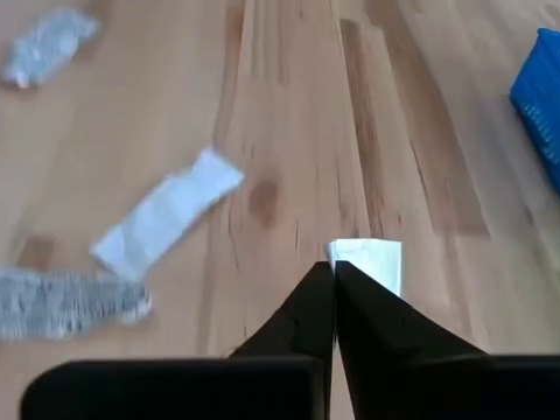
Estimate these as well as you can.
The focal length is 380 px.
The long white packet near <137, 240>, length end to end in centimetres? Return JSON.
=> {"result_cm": 8.9}
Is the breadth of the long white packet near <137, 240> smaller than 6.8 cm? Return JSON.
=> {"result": true}
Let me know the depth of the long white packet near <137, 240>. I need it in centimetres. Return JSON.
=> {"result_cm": 18.8}
